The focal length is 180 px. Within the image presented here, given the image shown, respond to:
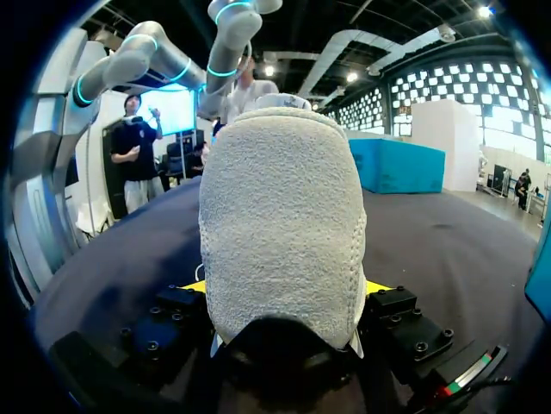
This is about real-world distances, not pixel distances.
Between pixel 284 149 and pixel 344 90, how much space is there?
752.7cm

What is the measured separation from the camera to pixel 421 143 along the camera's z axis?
3.942 m

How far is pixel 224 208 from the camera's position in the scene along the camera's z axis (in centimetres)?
6.5

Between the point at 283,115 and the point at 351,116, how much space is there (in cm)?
754.1

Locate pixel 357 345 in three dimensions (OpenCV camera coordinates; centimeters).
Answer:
(3.6, 6.8, 6.9)

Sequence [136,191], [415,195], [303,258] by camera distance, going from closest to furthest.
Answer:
[303,258]
[415,195]
[136,191]

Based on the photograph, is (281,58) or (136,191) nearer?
(136,191)

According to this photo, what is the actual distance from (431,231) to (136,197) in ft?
5.744

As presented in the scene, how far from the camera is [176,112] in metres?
1.525

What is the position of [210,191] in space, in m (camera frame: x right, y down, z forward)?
(-0.031, -0.008, 0.067)

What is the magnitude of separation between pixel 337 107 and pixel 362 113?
1139mm

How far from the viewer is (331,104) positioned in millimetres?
6318

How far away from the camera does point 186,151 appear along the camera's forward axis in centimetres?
326.4

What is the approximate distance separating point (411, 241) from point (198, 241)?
0.286 metres

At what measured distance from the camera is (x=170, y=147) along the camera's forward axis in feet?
10.542

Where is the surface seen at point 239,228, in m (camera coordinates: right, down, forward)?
(-0.017, 0.006, 0.063)

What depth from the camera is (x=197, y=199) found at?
0.427 m

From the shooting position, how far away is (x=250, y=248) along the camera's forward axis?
61 mm

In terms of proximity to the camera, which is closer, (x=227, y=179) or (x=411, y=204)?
(x=227, y=179)

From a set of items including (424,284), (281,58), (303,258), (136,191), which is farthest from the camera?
(281,58)

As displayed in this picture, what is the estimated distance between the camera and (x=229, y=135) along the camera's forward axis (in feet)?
0.217

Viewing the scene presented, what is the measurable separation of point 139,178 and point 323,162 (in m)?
1.690

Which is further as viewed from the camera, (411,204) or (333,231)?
(411,204)
